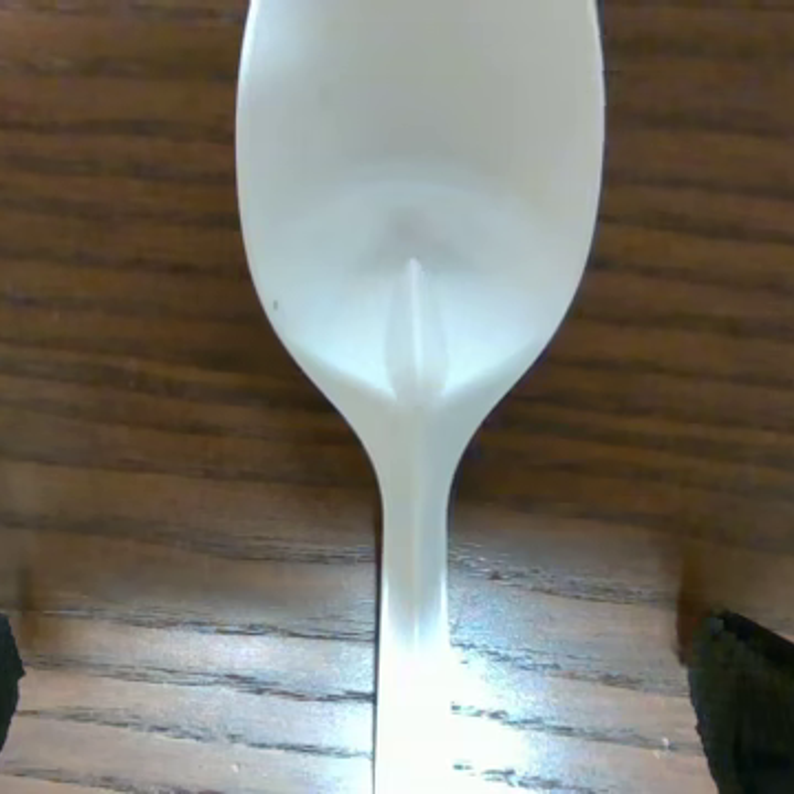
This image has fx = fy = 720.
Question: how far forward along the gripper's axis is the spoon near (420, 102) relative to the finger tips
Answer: approx. 0.4 inches

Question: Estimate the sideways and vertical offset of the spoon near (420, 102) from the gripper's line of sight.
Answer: 0.3 inches right, 2.6 inches up

